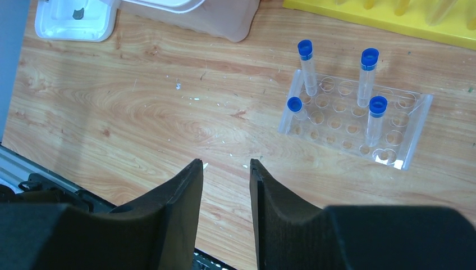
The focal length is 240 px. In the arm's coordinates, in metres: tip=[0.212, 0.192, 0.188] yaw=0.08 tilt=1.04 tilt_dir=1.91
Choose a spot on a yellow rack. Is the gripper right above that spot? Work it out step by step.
Yellow rack: at (447, 14)
Going straight down, the gripper lands at: (285, 164)
Gap right in the image ≈ 0.168 m
Gap up in the image ≈ 0.149 m
Image right, in the arm's axes = (cos(yaw), sin(yaw)) = (cos(0.08), sin(0.08)) = (0.997, 0.080)
Image up, in the arm's axes = (-sin(yaw), cos(yaw)) = (-0.080, 0.997)
Move = gap right × image right + gap up × image up = 0.168 × (0.997, 0.080) + 0.149 × (-0.080, 0.997) = (0.156, 0.162) m
New position = tip + move = (0.212, 0.192) + (0.156, 0.162) = (0.368, 0.354) m
Length of the move = √(0.156² + 0.162²) = 0.225 m
Lined up (within 0.02 m)? 0.225 ≥ 0.02, so no
